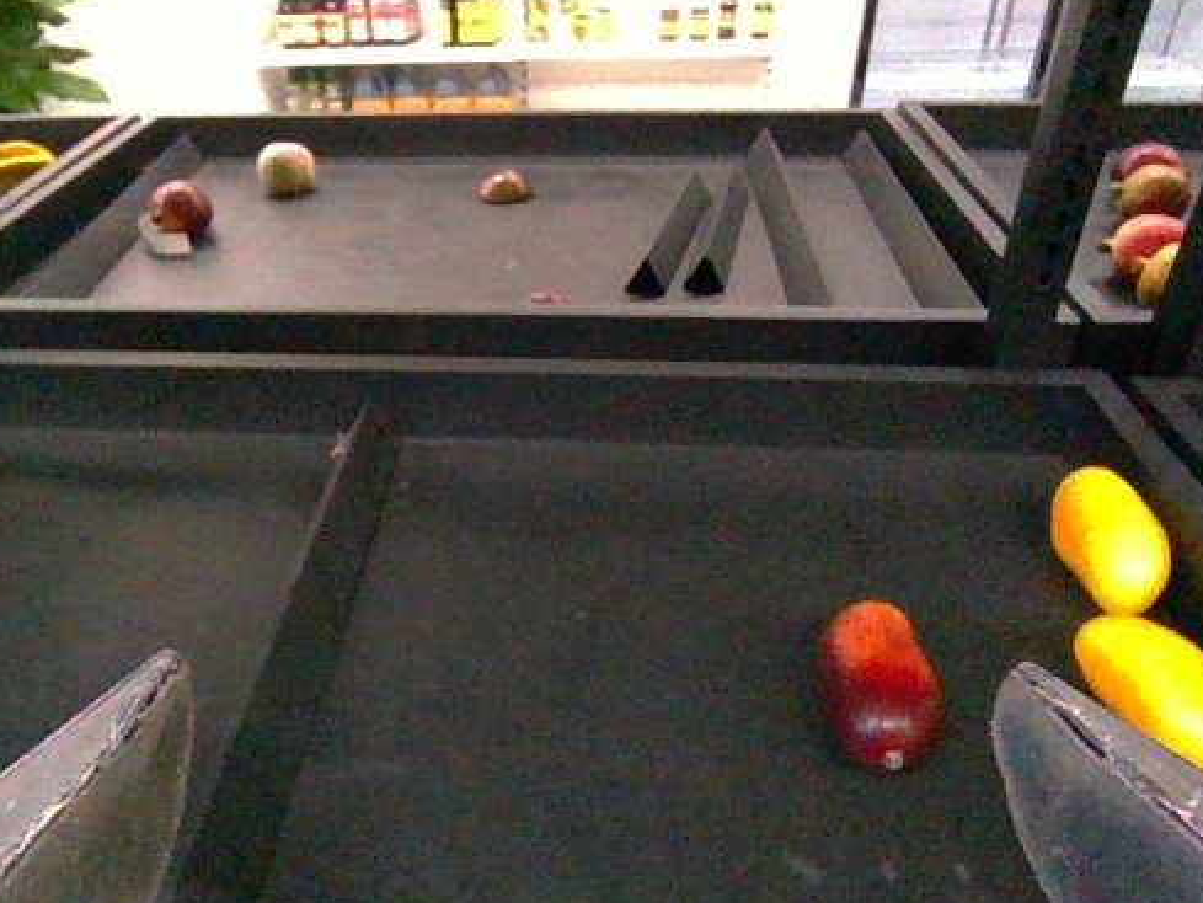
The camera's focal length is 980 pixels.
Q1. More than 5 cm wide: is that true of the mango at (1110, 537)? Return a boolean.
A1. True

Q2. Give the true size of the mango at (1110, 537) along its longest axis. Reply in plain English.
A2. Around 10.6 cm long.

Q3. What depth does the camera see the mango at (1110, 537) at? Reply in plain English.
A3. Estimated at 66.4 cm.

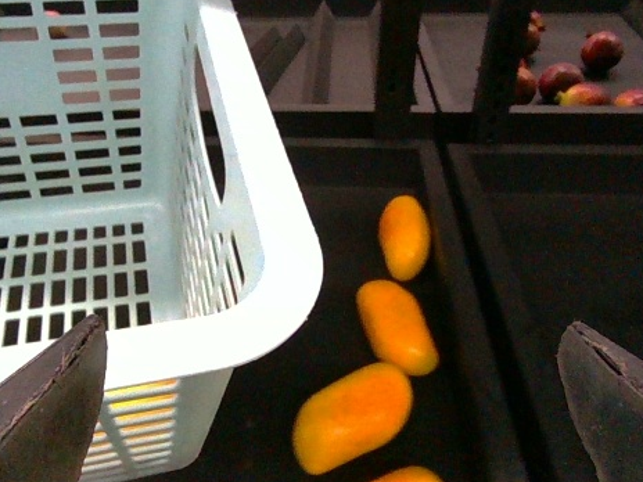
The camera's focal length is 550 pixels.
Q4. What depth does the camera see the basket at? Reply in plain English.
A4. Estimated at 40.1 cm.

